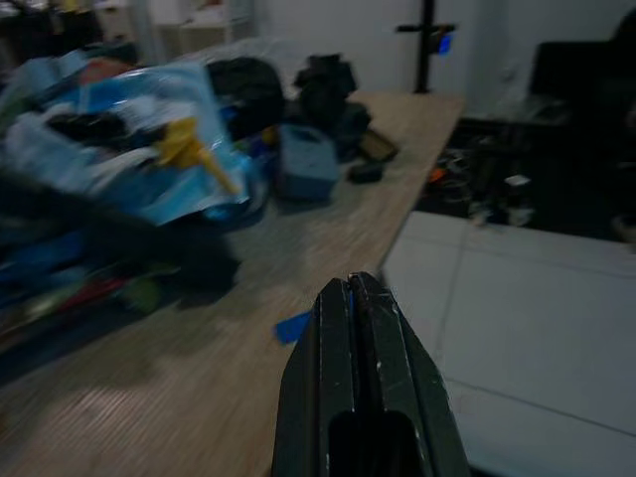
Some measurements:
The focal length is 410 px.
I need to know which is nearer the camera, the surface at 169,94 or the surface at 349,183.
The surface at 169,94.

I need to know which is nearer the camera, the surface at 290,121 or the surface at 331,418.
The surface at 331,418.

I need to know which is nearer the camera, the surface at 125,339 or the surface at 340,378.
The surface at 340,378.

